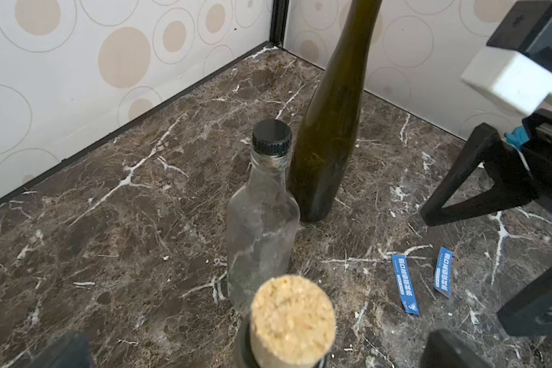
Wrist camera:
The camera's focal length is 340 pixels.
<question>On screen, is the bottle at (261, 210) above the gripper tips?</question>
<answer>Yes.</answer>
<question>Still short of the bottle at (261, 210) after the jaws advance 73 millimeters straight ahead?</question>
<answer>Yes.</answer>
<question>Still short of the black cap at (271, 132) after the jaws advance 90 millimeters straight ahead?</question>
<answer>Yes.</answer>
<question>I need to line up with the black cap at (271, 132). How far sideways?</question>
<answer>Approximately 1.1 centimeters right.</answer>
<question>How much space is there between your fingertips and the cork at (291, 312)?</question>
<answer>Looks like 1.6 centimeters.</answer>
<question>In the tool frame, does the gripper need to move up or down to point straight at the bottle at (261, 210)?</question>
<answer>It's down.</answer>
